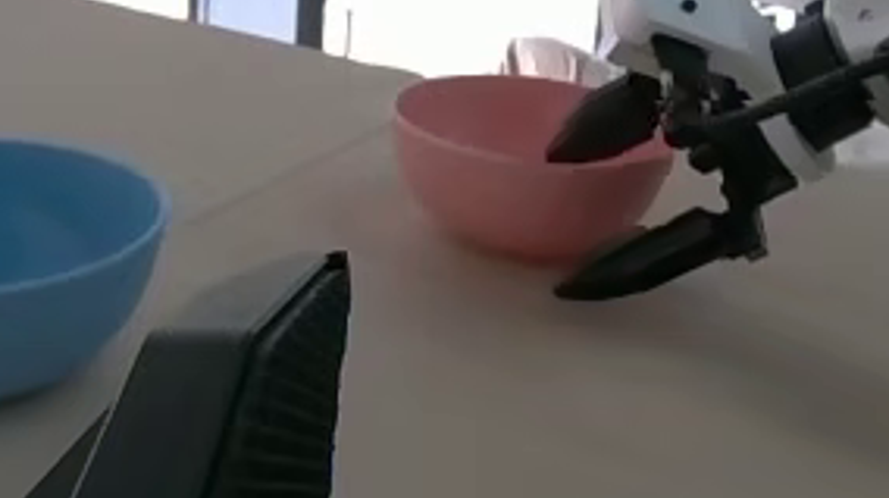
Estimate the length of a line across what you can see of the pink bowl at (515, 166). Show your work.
Actual span ≈ 11.3 cm
Opposite edges: (400, 147), (659, 190)
Span in pixels = √((659 - 400)² + (190 - 147)²) = 263 px
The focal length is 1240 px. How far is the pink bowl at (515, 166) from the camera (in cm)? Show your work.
Distance = focal length × actual span / span in pixels = 1240 × 11.3 / 263 = 53.3 cm
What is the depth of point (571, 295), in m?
0.510
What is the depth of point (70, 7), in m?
0.899
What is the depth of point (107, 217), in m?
0.467
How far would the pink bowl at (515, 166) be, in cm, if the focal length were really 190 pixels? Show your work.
Distance = focal length × actual span / span in pixels = 190 × 11.3 / 263 = 8.2 cm
